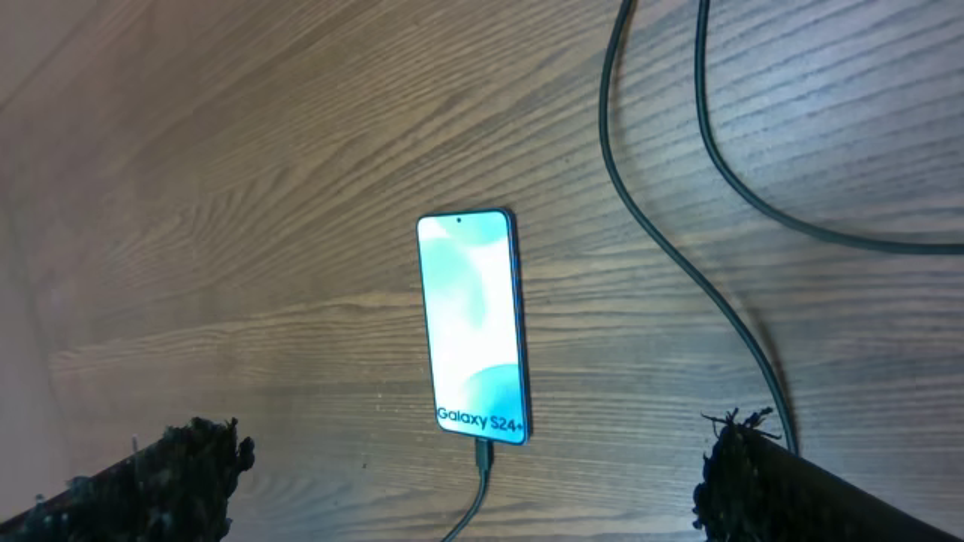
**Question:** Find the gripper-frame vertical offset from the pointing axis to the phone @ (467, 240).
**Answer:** 4.7 centimetres down

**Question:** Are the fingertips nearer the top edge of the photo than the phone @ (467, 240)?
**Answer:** no

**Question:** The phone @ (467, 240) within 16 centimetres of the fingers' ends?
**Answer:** no

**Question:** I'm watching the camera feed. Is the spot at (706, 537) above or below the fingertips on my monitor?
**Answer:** below

